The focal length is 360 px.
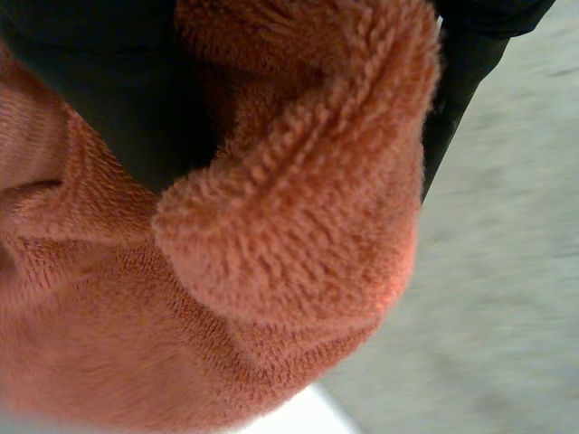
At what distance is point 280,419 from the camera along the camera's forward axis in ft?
1.36
